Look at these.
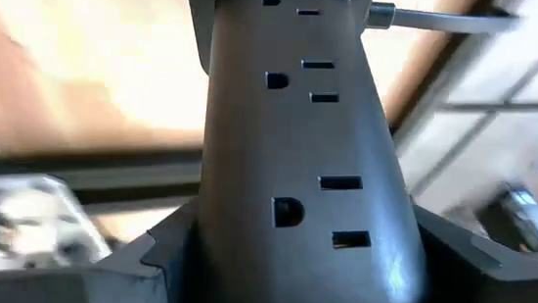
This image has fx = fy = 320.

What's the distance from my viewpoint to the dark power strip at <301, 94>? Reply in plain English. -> Estimated at 8.5 centimetres.
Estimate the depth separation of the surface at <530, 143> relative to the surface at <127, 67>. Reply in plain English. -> Looks like 193.6 centimetres.
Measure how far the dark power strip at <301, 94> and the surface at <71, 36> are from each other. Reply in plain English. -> 15.8 centimetres or so.
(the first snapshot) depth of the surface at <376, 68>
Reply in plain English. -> Looks like 24.2 centimetres.
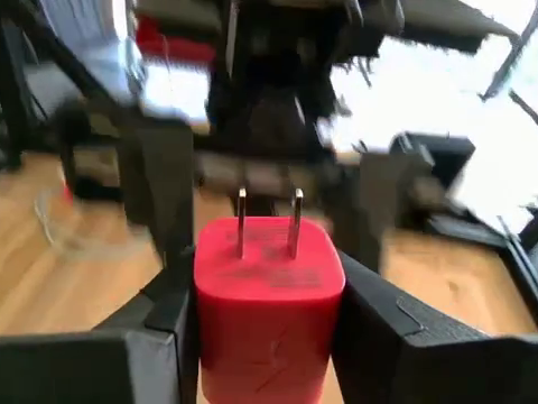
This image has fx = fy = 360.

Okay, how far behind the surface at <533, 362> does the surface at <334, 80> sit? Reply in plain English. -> Estimated 13.3 centimetres.
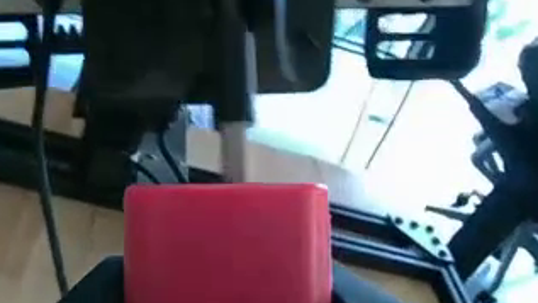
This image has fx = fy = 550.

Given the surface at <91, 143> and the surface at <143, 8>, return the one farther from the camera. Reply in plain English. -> The surface at <91, 143>, I'd say.
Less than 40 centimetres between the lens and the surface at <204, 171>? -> no
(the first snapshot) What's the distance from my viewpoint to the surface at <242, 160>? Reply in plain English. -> 7.7 centimetres from the camera.
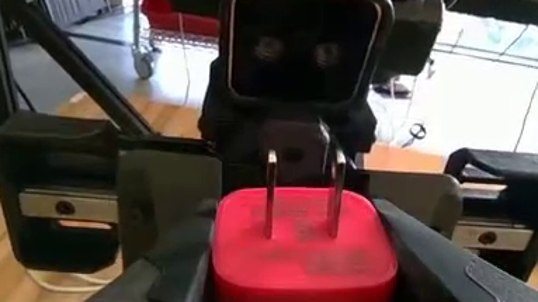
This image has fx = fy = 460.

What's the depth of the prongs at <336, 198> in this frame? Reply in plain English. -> The depth is 9.0 centimetres.
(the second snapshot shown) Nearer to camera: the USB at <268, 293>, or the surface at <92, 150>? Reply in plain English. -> The USB at <268, 293> is nearer the lens.
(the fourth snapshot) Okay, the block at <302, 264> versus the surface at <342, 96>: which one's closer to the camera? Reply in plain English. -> The block at <302, 264> is nearer the lens.
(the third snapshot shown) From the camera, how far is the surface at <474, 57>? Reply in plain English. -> 20.4 centimetres or so.
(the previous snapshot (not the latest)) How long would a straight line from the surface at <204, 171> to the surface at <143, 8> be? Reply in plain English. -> About 43.4 centimetres, straight-line.
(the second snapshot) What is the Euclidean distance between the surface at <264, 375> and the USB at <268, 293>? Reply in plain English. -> Roughly 2.2 centimetres.
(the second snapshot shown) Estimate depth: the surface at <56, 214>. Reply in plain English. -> It's 43.8 centimetres away.
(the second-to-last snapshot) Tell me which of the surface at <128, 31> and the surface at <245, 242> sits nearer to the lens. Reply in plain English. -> The surface at <245, 242> is the nearer one.
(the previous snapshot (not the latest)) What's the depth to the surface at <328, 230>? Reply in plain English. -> Approximately 9.0 centimetres.
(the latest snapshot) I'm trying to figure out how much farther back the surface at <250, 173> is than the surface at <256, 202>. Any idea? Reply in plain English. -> Around 5.0 centimetres, I think.
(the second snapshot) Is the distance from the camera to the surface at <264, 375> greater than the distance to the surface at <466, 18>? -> no
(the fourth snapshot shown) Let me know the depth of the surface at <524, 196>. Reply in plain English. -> About 15.0 centimetres from the camera.
